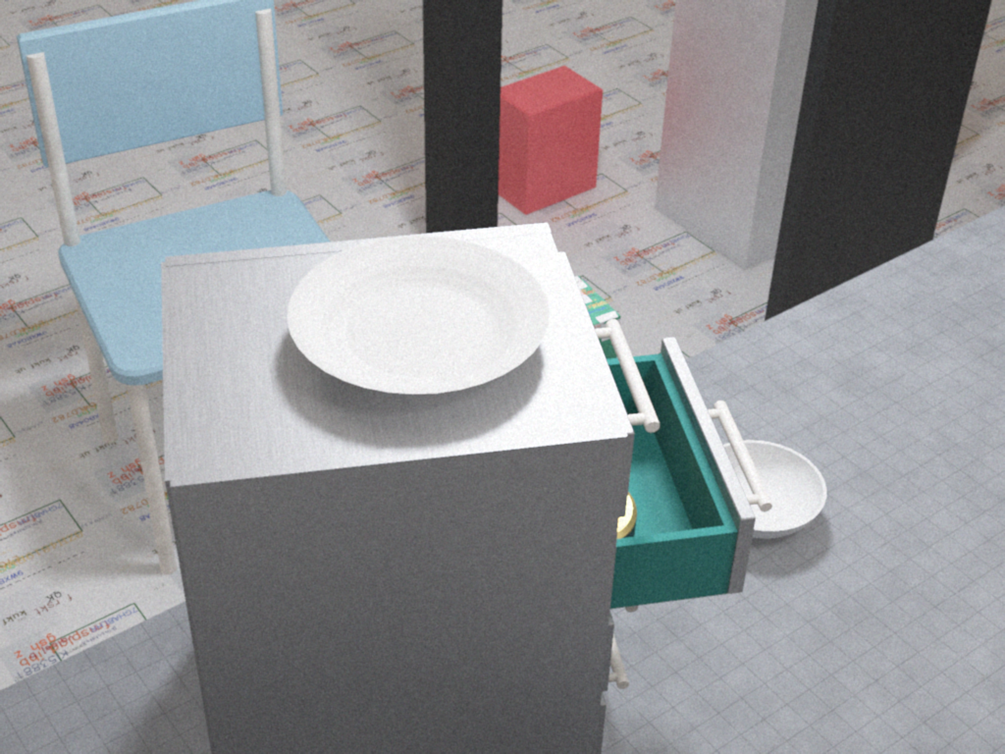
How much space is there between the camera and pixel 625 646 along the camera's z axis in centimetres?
140.5

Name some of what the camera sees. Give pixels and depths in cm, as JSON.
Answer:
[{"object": "plate", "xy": [418, 314], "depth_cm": 110.5}]

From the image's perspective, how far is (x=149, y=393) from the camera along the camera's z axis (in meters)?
2.978

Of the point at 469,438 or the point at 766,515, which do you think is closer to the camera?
the point at 469,438

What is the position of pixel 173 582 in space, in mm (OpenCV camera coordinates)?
(-575, 359, 2587)

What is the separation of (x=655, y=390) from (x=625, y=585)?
0.217 metres

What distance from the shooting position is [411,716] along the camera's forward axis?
1.160 metres

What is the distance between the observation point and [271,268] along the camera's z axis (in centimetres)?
115.4

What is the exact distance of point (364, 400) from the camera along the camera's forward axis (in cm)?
103.5

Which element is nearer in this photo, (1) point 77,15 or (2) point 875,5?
(2) point 875,5

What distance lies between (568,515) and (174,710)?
49.1cm

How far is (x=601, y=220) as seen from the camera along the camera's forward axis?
3.497 m

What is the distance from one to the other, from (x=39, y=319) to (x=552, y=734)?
7.352ft

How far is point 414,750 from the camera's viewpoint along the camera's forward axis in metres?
1.188

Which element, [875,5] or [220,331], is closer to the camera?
[220,331]

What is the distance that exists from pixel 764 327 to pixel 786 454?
0.267m

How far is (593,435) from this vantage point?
3.315ft

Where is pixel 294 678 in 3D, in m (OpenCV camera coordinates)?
(-0.155, 0.225, 1.106)
